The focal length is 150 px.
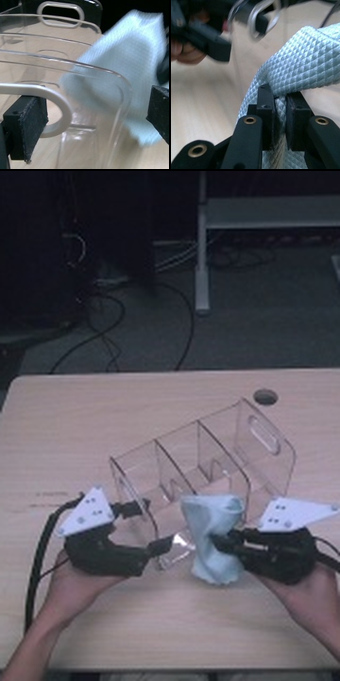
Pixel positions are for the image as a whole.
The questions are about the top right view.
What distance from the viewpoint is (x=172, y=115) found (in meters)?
0.246

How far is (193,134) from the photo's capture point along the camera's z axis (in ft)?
0.714

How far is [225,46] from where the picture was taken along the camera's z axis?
0.411 feet

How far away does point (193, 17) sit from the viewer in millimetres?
194

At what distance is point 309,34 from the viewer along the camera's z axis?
0.248ft

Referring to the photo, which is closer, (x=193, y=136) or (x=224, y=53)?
(x=224, y=53)

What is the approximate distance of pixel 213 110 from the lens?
0.245 meters

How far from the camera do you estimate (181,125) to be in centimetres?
23.1

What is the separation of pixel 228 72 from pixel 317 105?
0.180 meters

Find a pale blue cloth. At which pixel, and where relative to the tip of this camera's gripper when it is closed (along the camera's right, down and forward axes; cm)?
[319,53], offset (1.6, -2.1, -4.3)

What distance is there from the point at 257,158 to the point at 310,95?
0.218 meters

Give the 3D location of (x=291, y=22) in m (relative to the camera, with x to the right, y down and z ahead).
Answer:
(0.110, -0.192, 0.466)

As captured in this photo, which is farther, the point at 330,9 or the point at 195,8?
the point at 330,9

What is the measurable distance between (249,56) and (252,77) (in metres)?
0.072

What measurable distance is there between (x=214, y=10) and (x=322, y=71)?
0.169 m

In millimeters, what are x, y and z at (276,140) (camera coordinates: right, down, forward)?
(11, 31, 83)

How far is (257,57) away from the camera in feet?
1.124

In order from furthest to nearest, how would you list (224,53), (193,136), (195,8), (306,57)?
(193,136), (195,8), (224,53), (306,57)
